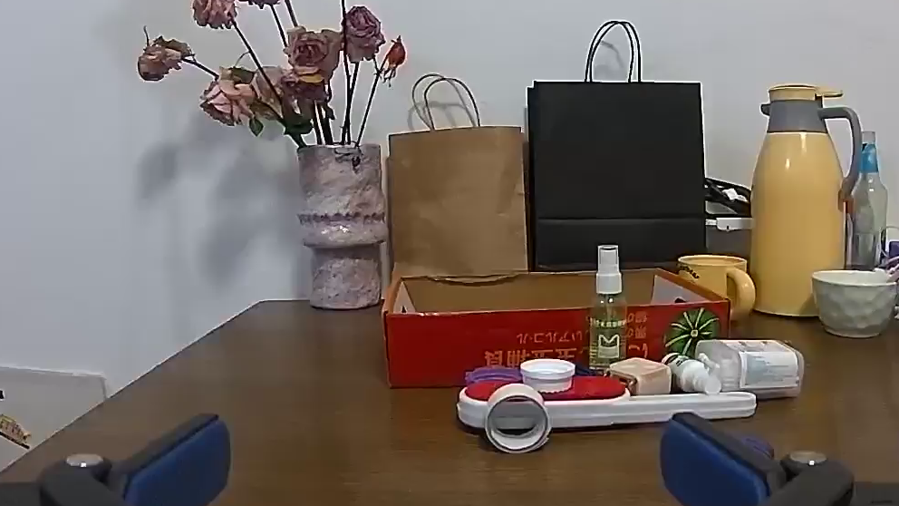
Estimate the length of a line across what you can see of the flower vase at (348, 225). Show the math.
Physical size ~ 12.5 cm
Opposite edges: (301, 227), (386, 225)
Apparent size = sqrt((386 - 301)**2 + (227 - 225)**2) = 85 px
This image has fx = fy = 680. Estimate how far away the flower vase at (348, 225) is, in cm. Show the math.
Distance = focal length * physical size / apparent size = 680 * 12.5 / 85 = 100.0 cm
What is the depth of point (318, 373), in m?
0.675
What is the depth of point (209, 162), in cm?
108.9
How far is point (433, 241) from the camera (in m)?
1.017
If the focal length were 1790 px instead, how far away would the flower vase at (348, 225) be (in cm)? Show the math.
Distance = focal length * physical size / apparent size = 1790 * 12.5 / 85 = 263.2 cm
